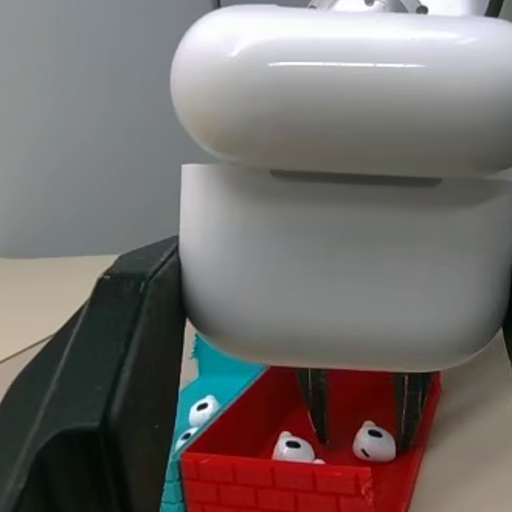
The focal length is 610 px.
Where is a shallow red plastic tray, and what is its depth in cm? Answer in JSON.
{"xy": [331, 511], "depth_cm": 19.5}
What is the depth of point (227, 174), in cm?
8.7
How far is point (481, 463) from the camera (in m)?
0.24
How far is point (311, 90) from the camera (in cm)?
7.4
